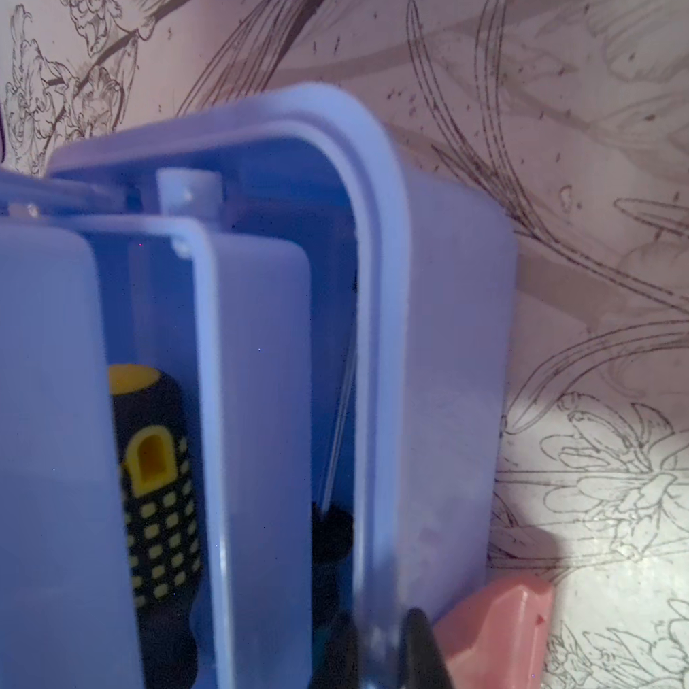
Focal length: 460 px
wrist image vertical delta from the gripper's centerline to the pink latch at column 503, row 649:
Down 3.5 centimeters.
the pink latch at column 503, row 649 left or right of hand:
Right.
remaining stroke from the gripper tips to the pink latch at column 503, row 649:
2.2 centimeters.
